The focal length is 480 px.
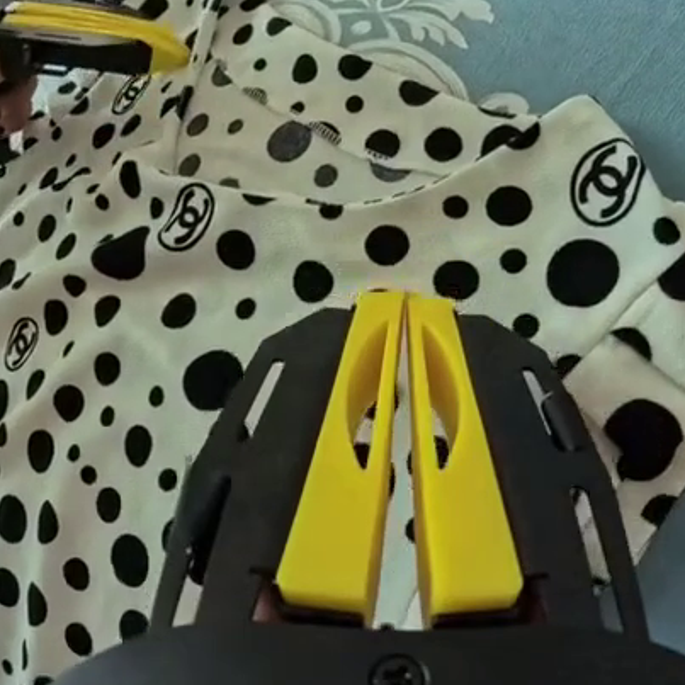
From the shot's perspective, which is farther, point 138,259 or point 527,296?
point 138,259

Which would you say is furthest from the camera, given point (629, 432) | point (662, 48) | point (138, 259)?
point (138, 259)

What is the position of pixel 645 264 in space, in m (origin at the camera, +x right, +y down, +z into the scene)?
(0.142, -0.036, 0.193)

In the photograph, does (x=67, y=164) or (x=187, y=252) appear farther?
(x=67, y=164)

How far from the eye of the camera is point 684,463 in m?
0.182

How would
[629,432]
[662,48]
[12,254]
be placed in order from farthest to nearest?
[12,254] → [662,48] → [629,432]

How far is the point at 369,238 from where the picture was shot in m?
0.274

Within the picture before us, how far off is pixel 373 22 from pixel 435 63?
0.076m

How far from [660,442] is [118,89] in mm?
529

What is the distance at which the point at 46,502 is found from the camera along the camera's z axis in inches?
12.17

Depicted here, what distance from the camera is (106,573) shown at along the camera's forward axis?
0.919 feet

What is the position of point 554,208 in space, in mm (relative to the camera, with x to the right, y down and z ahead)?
(114, -72, 233)

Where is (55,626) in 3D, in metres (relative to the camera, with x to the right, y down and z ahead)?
(-0.214, 0.206, 0.282)

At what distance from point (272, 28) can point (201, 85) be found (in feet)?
0.263

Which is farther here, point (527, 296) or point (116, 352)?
point (116, 352)

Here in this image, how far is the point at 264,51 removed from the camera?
1.158 ft

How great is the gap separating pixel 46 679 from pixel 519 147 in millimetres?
490

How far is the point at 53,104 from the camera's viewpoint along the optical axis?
429 mm

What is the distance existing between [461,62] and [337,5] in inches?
5.42

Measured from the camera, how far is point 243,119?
343mm

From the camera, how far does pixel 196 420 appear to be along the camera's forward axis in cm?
28.3

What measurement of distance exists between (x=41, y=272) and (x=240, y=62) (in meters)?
0.248

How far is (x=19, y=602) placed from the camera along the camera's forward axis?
0.300 metres
